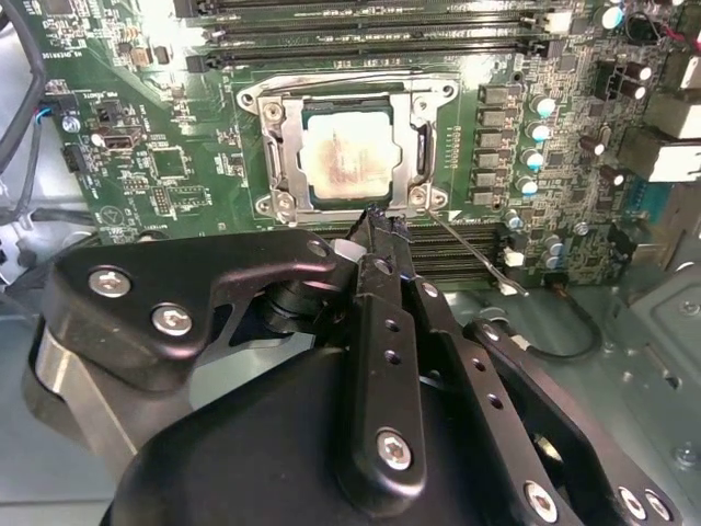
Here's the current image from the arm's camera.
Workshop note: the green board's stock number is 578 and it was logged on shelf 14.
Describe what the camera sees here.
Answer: A black mechanical gripper reaches over a green circuit board inside a metal case. A processor sits in a metal socket frame near the top of the view, with long dark slots above and below it. Cables and small electronic components can be seen around the sides.
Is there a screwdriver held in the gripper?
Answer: No, there is no screwdriver in the gripper.
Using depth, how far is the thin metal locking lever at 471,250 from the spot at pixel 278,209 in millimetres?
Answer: roughly 109 millimetres
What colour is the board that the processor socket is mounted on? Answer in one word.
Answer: Green
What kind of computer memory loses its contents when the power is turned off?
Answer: Volatile memory, such as RAM
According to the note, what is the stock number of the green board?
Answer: Stock number 578
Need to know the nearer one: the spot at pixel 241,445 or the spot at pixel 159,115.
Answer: the spot at pixel 241,445
